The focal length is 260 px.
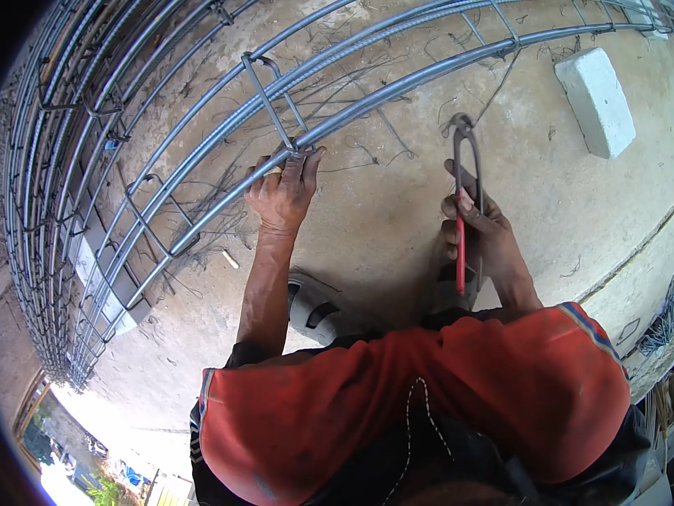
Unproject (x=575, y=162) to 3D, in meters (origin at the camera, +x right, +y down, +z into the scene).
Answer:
(0.457, -0.179, 0.321)

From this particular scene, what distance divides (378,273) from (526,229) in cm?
30.1

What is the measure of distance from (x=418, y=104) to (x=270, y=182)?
252 mm

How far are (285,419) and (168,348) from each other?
0.747 m

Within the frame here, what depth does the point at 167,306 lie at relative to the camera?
0.567 meters

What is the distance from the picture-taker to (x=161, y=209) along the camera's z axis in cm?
44.3

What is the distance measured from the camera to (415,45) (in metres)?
0.291

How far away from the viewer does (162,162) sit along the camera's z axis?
0.408m

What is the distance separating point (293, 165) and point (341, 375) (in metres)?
0.221

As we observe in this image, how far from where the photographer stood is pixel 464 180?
0.871ft

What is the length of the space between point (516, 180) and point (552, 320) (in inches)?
14.59

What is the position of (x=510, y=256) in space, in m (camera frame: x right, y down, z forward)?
(0.196, 0.005, 0.247)

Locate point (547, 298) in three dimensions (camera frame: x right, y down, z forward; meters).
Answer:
(0.489, 0.110, 0.455)

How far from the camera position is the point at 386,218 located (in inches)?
16.57

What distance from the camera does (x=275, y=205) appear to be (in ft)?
0.941

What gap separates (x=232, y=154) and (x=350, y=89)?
0.721 ft

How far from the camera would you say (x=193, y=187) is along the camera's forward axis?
1.397 ft

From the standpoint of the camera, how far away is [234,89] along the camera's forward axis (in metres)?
0.345
